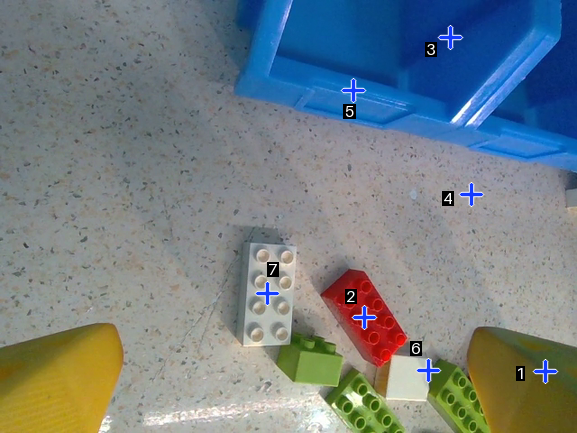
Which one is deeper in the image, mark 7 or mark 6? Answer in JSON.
{"estimate": "mark 6"}

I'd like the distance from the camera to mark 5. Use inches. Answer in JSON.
{"estimate_in": 8.3}

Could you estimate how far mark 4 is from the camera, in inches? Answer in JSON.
{"estimate_in": 12.4}

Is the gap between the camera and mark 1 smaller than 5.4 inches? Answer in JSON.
{"estimate": true}

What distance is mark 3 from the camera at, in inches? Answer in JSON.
{"estimate_in": 9.5}

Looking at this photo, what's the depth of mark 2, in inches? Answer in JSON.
{"estimate_in": 9.5}

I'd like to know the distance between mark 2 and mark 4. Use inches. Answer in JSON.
{"estimate_in": 6.4}

